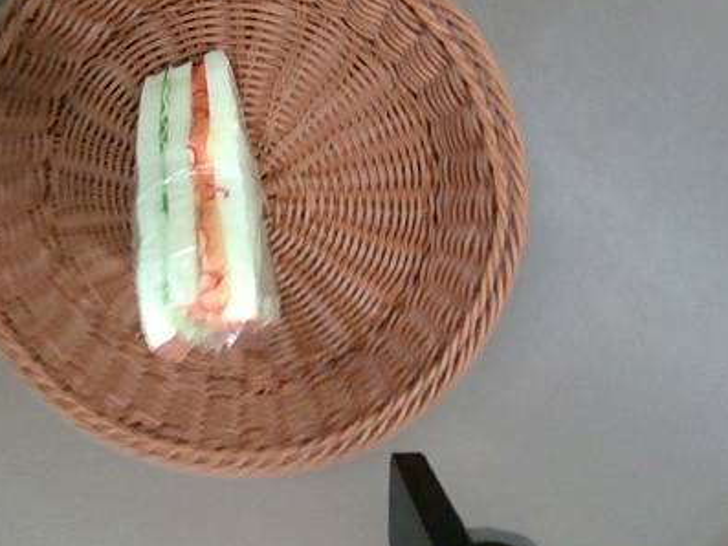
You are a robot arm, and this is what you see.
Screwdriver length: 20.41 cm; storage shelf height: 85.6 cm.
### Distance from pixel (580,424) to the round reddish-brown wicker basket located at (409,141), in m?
0.207 metres

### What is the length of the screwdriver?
The screwdriver is 20.41 cm long.

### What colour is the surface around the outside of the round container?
The surface is grey.

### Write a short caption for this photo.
Wrapped sandwich in a wicker basket

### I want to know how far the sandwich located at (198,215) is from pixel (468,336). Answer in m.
0.154 metres

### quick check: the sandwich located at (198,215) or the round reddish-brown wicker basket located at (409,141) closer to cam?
the sandwich

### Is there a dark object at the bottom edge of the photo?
Yes, there is.

